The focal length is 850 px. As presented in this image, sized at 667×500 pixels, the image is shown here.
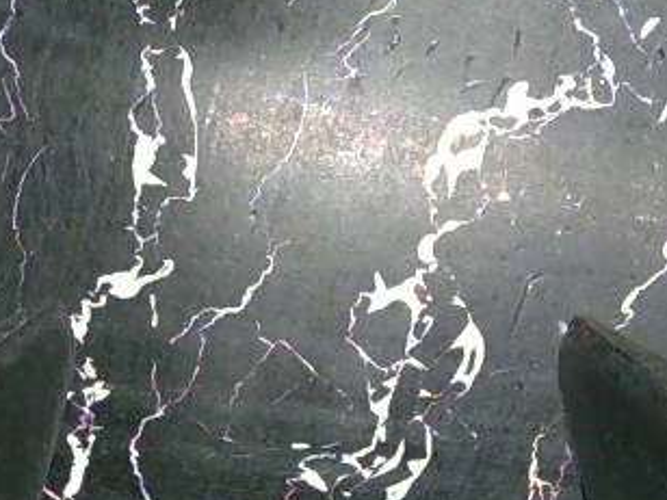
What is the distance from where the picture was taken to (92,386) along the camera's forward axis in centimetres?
26.4

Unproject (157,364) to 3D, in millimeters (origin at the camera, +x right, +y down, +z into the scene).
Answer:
(-55, 36, 266)

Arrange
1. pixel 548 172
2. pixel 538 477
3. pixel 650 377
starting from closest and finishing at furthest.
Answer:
pixel 650 377, pixel 548 172, pixel 538 477

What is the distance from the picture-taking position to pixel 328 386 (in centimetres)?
28.4

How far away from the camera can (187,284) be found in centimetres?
25.5

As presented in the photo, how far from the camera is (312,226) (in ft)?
0.837

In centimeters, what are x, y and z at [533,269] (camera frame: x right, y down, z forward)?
(6.6, 0.6, 28.0)

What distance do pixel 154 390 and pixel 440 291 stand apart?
0.096 metres

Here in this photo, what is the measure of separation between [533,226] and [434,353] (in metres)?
0.054

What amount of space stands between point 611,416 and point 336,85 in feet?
0.457

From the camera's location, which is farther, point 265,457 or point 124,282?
point 265,457

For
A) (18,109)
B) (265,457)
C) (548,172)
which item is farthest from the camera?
(265,457)

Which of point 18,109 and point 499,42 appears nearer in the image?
point 18,109

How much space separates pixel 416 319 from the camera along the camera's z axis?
0.279 m

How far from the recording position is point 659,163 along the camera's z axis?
272mm

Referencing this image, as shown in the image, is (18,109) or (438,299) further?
(438,299)

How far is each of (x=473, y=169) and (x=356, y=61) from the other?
5.1 centimetres

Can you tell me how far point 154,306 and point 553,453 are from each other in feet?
0.530

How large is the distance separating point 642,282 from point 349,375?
105mm

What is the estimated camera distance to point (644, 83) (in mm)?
257

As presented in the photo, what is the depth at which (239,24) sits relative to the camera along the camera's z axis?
223 mm

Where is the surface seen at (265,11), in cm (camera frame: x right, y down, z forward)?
(-1.8, -6.3, 22.3)

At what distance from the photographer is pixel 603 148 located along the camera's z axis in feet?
0.868
